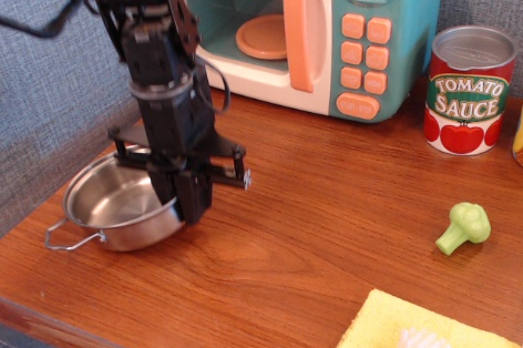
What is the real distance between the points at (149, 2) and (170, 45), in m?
0.033
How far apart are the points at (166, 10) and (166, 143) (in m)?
0.083
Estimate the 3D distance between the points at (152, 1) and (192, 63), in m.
0.074
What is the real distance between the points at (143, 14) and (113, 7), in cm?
1.9
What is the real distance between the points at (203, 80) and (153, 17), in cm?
5.2
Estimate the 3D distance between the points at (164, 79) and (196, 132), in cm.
4.9
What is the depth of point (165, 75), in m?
0.412
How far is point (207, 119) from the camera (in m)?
0.465
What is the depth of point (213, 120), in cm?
47.1
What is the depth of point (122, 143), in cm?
47.4
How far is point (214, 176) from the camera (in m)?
0.459
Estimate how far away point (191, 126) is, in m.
0.446
